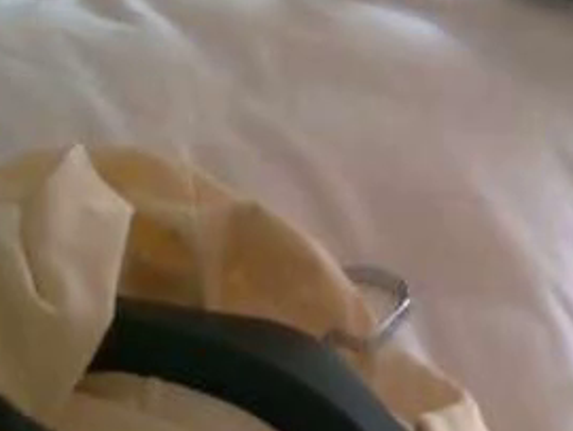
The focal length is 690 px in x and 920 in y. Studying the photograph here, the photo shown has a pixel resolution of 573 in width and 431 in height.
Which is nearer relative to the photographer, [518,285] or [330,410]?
[330,410]

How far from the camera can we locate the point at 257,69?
24.08 inches

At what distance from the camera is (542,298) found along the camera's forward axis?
1.296 ft

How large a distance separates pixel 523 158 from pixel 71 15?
377 mm

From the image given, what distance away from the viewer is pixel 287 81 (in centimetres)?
59.9

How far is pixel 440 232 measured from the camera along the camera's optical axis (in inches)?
17.34

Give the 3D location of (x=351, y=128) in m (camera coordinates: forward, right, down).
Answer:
(0.544, 0.053, -0.050)

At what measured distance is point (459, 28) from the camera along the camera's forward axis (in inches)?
30.84

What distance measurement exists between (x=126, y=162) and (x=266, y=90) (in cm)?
20.9

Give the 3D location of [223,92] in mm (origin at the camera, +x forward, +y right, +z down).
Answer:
(569, -44, -71)

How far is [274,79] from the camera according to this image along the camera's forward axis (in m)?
0.601

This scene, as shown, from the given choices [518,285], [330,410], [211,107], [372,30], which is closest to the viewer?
[330,410]

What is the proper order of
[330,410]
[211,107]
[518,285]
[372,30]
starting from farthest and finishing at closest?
[372,30] > [211,107] > [518,285] > [330,410]

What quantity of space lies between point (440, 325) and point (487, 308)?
0.034 metres

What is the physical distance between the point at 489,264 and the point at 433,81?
9.89 inches

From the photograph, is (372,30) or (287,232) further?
(372,30)

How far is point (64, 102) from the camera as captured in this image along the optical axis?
510mm

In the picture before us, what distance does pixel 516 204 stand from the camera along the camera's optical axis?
473mm

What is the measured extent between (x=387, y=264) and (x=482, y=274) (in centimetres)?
5.9

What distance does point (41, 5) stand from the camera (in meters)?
0.632

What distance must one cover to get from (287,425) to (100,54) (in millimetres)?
341

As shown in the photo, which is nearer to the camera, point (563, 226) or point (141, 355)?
point (141, 355)

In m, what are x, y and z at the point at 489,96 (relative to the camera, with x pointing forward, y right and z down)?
(0.626, 0.188, -0.083)
